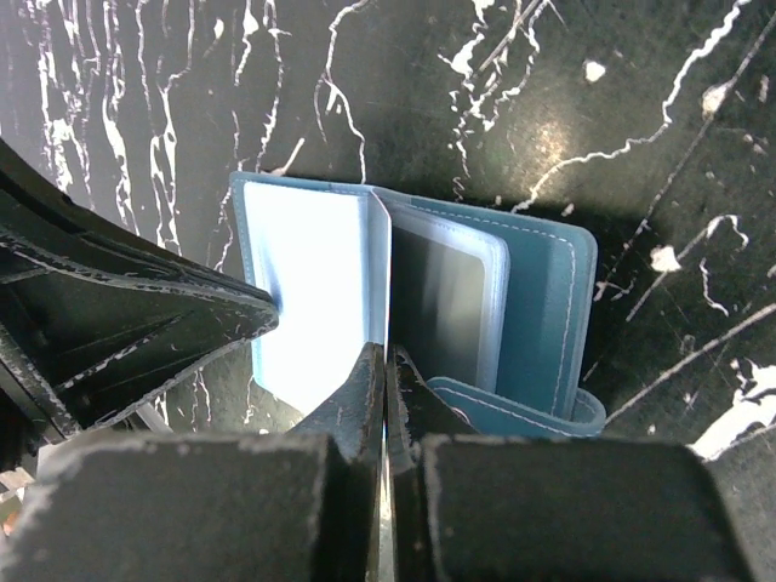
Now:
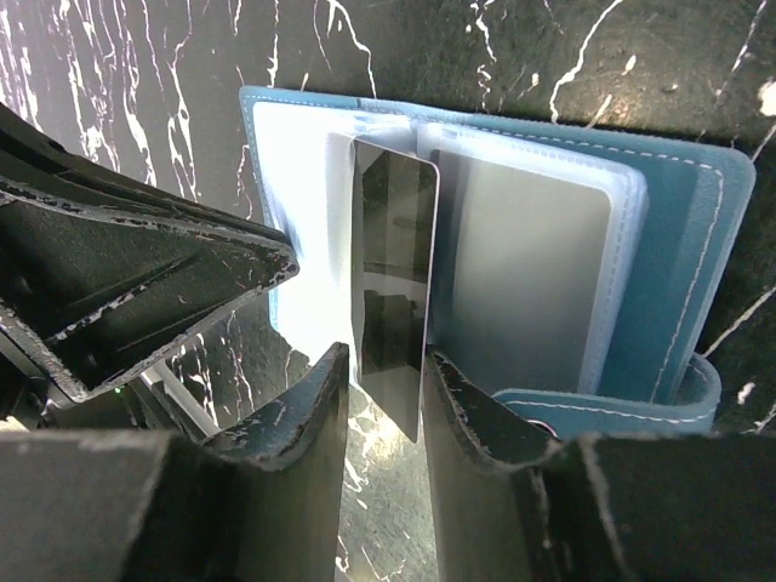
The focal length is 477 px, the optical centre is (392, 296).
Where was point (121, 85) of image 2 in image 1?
[102, 91]
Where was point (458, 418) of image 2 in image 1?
on the gripper
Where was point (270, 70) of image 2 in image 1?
[267, 126]
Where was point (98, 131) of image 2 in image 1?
[68, 125]
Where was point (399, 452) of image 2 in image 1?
hidden
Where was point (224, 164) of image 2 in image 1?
[209, 192]
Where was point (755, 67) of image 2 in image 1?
[650, 235]
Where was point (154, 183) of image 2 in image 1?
[127, 190]
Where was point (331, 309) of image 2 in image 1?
[303, 344]
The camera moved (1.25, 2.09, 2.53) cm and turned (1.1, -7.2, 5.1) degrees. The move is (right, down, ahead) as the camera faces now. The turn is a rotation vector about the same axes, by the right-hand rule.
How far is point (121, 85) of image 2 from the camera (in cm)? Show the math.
Same point in image 1: (102, 91)
Lens distortion: small
Corrected for the turn = (102, 91) rotated by (-1.1, 7.2, -5.1) degrees = (165, 137)
Shift in y = 137 − 85 = 52 px
Pixels from centre = 137 − 296 = -159 px
Depth = (focal length × move down − pixels from centre × move ahead) ÷ shift = (477 × 2.09 − (-159) × 2.53) ÷ 52 = (996.93 − (-402.27)) ÷ 52 = 1399.2 ÷ 52 = 26.9 cm
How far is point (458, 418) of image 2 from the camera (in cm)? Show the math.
Same point in image 1: it moves with the camera, so can't triangulate
Depth by eye ≈ 8.7 cm
